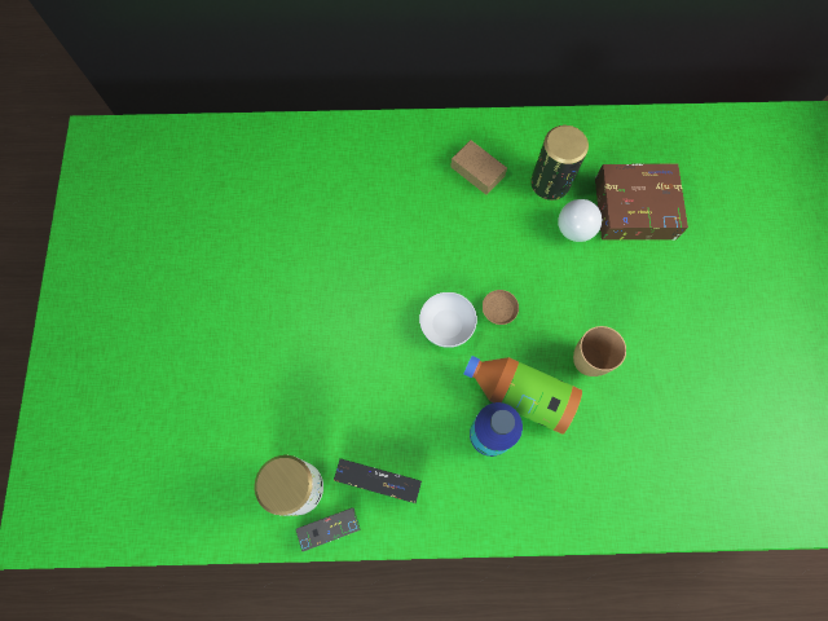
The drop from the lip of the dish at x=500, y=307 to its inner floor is 1 cm.
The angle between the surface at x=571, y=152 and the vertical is 89°.
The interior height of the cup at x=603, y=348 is 8 cm.
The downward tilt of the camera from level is 72°.
